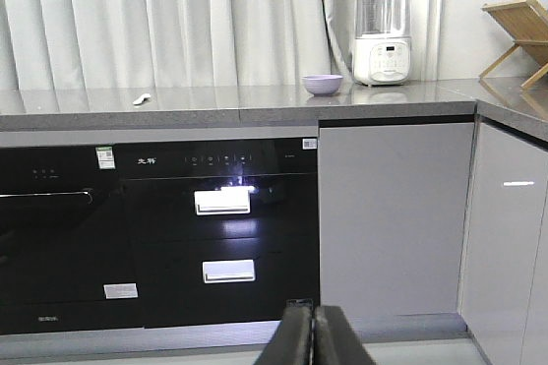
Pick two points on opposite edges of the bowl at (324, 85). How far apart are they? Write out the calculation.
Actual span ~ 11.2 cm
Opposite edges: (304, 85), (339, 85)
Span in pixels = 339 - 304 = 35 px
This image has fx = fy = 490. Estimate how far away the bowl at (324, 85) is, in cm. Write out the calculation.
Distance from the camera = focal length * actual span / span in pixels = 490 * 11.2 / 35 = 156.8 cm
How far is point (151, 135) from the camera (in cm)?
139.0
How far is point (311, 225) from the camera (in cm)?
152.6
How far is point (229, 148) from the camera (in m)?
1.419
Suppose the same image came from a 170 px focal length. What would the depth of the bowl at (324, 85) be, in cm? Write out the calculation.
Distance from the camera = focal length * actual span / span in pixels = 170 * 11.2 / 35 = 54.4 cm
